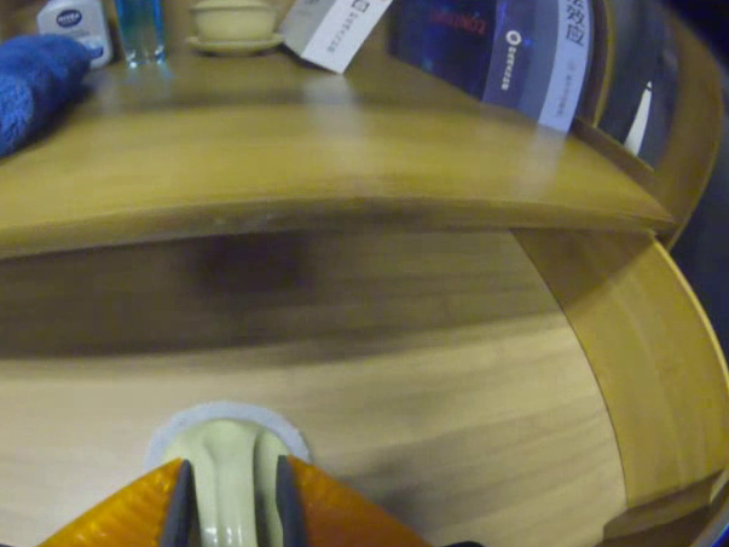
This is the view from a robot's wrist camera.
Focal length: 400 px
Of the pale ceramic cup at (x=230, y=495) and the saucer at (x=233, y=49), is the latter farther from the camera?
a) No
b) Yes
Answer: b)
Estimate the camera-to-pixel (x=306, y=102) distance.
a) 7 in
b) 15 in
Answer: a)
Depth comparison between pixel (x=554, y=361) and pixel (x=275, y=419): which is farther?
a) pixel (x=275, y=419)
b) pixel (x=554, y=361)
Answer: b)
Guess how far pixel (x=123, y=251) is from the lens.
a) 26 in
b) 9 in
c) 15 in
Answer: b)
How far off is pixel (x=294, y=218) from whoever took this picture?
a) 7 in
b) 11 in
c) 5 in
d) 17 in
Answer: c)
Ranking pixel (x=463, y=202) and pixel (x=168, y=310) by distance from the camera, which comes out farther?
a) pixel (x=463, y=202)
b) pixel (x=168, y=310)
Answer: b)
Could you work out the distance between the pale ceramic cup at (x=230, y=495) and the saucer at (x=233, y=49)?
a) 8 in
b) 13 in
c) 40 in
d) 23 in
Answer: b)
